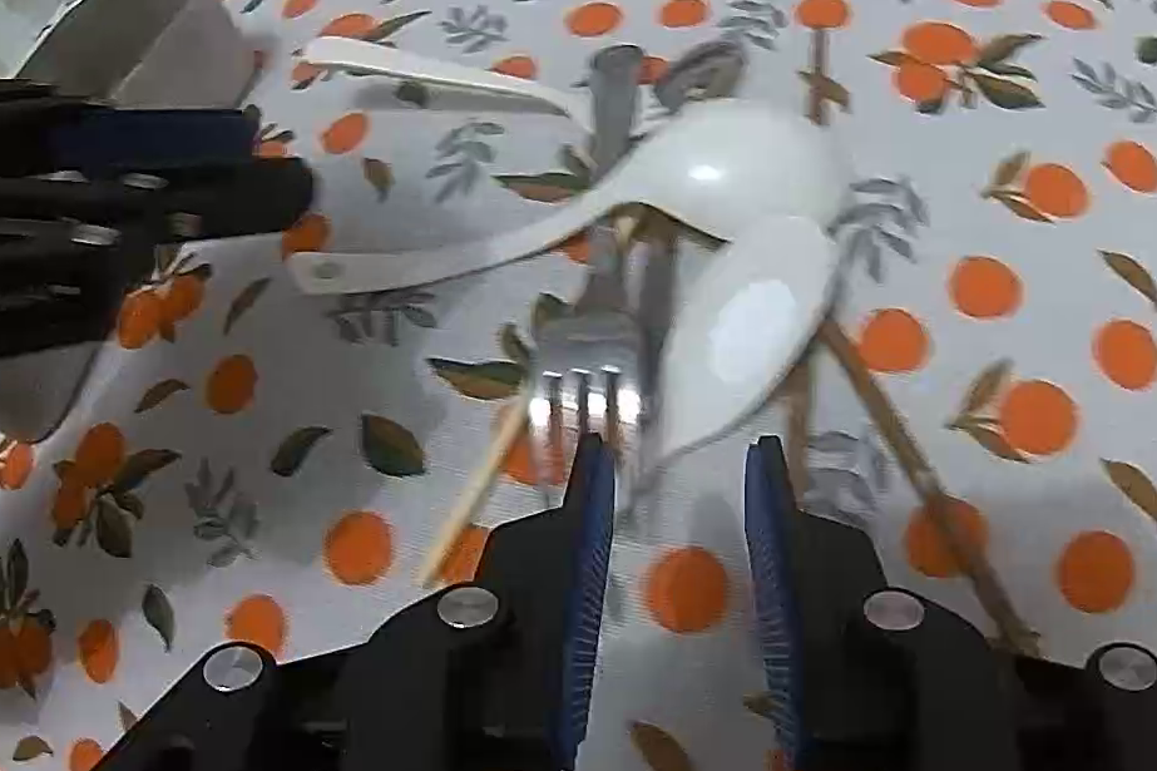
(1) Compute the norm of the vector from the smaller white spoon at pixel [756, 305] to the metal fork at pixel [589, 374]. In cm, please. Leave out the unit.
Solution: 4.5
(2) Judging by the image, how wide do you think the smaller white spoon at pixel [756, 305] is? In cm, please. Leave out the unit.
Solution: 3.4
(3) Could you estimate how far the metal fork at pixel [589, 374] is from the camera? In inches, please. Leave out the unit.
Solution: 7.0
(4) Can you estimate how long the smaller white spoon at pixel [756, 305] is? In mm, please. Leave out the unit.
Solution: 66
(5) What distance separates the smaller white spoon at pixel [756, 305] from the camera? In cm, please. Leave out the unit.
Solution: 19.2
